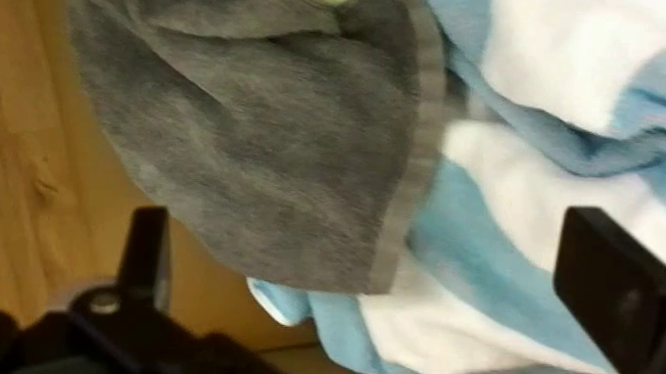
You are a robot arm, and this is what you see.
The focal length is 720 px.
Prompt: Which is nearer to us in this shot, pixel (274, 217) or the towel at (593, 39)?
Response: The towel at (593, 39)

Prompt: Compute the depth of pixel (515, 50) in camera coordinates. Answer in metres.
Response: About 0.431 m

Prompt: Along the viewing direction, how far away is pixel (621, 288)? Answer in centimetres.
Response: About 14.4 cm

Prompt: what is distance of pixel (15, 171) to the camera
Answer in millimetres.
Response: About 1120 mm

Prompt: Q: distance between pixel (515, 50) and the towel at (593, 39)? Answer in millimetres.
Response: About 42 mm

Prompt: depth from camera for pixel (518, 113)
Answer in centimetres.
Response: About 46.7 cm

